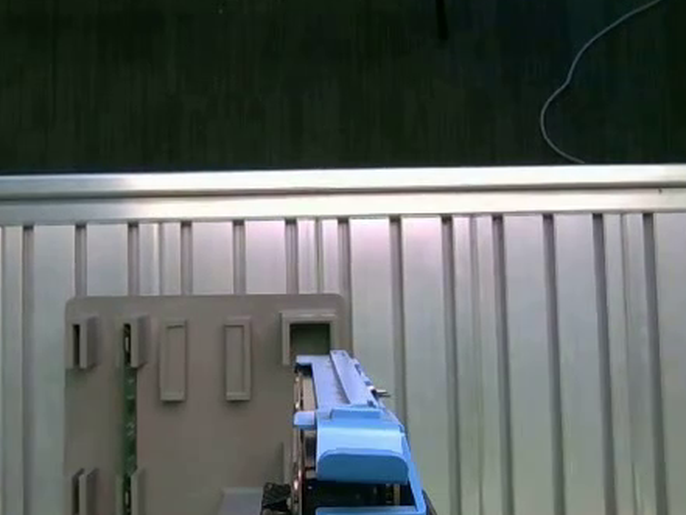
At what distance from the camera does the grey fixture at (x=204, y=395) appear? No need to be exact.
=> around 447mm
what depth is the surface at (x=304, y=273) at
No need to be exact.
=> around 465mm
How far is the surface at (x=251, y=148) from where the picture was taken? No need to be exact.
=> around 1257mm
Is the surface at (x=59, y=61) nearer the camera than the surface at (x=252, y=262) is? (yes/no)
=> no
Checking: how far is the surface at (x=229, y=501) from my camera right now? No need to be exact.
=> around 435mm
